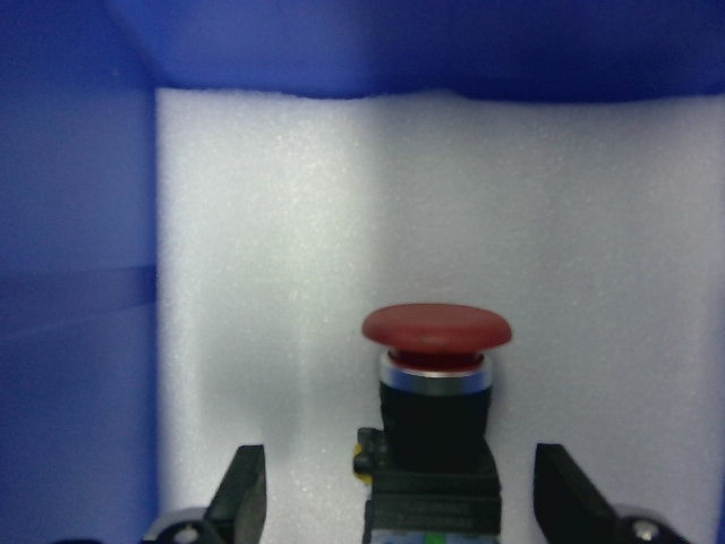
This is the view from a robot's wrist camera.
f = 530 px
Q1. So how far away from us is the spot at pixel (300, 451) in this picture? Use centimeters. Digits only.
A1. 17

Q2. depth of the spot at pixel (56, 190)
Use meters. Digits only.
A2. 0.13

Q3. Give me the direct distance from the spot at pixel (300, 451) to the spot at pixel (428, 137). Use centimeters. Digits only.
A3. 11

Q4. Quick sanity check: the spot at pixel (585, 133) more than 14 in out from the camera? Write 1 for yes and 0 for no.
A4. 0

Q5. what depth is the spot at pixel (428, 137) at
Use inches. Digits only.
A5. 6

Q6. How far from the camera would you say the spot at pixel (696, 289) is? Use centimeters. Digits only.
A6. 16

